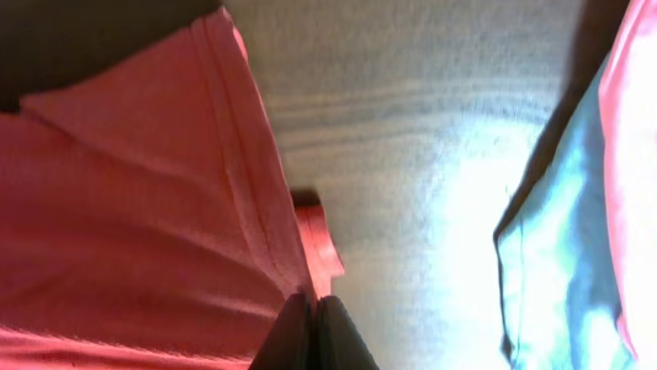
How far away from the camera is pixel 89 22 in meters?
0.15

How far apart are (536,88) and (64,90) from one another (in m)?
0.20

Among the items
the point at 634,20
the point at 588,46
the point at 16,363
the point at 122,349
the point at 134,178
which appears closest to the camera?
the point at 634,20

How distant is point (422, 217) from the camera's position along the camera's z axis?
0.21 metres

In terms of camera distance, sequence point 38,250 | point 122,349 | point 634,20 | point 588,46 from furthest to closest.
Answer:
point 122,349 → point 38,250 → point 588,46 → point 634,20

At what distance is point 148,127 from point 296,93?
0.07 m

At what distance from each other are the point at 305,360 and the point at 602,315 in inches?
8.31

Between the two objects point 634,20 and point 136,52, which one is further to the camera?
point 136,52

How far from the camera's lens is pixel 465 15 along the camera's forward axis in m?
0.15

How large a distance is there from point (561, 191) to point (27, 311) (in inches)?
11.47

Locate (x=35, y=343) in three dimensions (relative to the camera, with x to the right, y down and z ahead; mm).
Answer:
(-187, 101, 249)

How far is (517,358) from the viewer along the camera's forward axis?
25.3 cm

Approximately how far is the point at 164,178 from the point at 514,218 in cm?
17.0

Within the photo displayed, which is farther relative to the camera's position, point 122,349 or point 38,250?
point 122,349

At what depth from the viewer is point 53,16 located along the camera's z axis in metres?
0.15

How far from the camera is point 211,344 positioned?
0.22 metres

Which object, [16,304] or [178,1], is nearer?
[178,1]

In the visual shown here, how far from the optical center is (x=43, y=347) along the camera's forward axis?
9.88 inches

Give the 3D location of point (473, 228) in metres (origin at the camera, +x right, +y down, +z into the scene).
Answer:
(0.074, 0.022, 0.209)

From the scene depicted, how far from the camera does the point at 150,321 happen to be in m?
0.22

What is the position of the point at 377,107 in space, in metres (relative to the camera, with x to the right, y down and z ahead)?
(0.021, -0.034, 0.174)

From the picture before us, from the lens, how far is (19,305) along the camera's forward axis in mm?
225

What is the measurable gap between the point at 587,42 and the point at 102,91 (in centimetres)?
19.9
